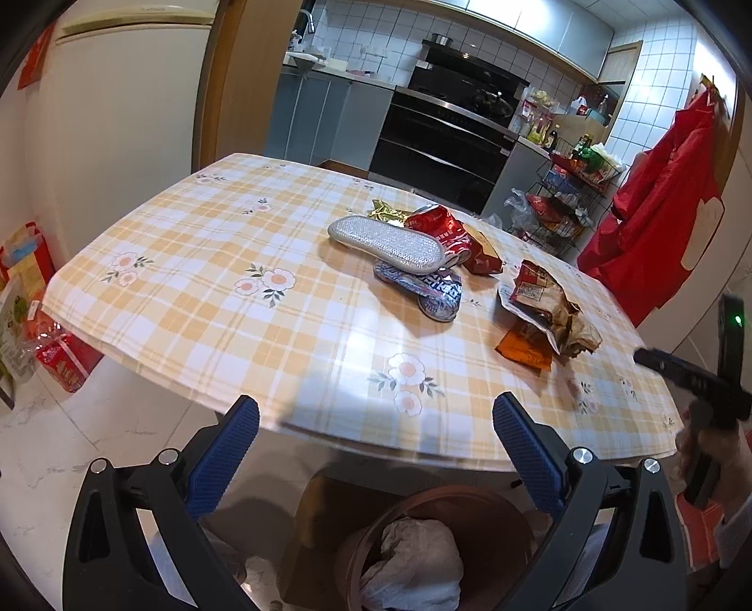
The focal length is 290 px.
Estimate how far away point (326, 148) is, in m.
1.804
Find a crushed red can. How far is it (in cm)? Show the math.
Position in the image: (432, 219)
Edges: (418, 209), (466, 259)
Span in the image = sqrt((466 - 418)^2 + (259 - 209)^2) = 69 px
Actual span ≈ 10.1 cm
Distance from the camera = focal length * actual span / span in the image = 290 * 10.1 / 69 = 42.4 cm
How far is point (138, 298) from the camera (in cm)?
23.0
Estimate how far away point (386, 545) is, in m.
0.310
